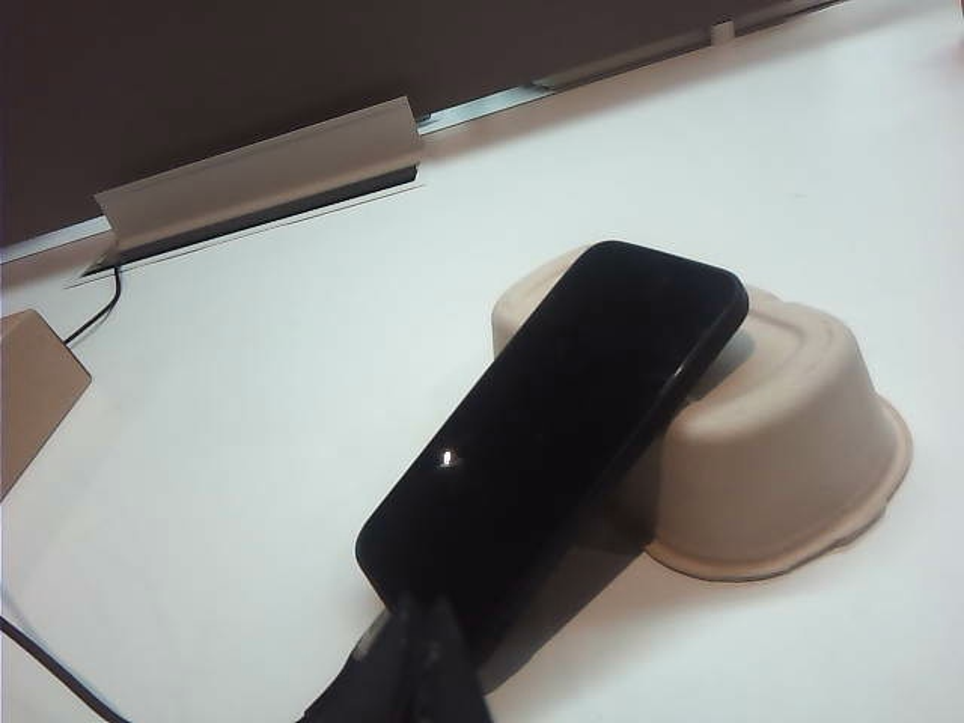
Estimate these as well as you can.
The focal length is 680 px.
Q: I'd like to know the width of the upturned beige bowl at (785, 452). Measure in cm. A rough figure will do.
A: The upturned beige bowl at (785, 452) is approximately 7 cm in width.
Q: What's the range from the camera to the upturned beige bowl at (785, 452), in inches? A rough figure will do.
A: The z-distance from the camera to the upturned beige bowl at (785, 452) is 9 in.
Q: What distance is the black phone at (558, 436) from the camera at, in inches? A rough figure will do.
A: The black phone at (558, 436) is at a depth of 9 in.
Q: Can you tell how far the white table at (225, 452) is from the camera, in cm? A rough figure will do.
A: The white table at (225, 452) appears at a camera distance of 38 cm.
